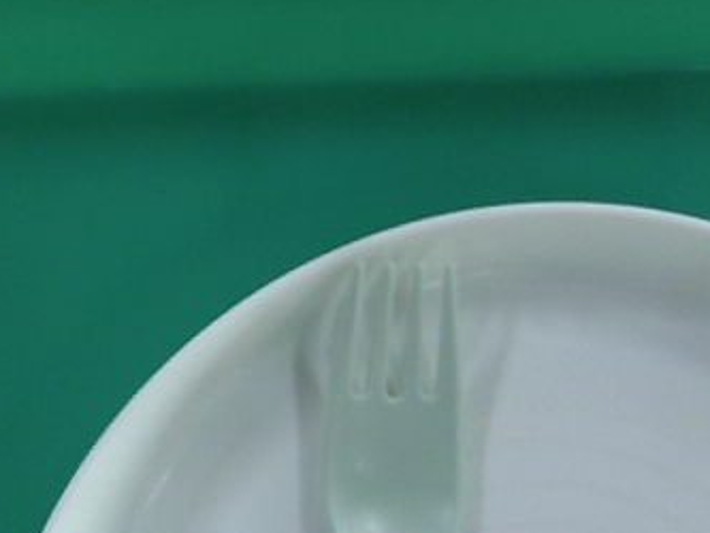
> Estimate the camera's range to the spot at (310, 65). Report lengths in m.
It's 0.178 metres away.
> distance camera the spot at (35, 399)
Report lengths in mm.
Roughly 178 millimetres from the viewpoint.
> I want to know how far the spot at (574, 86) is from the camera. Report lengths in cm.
Somewhere near 18.7 centimetres.
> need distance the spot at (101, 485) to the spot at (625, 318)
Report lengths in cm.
Roughly 9.5 centimetres in a straight line.
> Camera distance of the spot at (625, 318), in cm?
17.8 centimetres.
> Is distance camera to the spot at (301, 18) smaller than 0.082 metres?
no
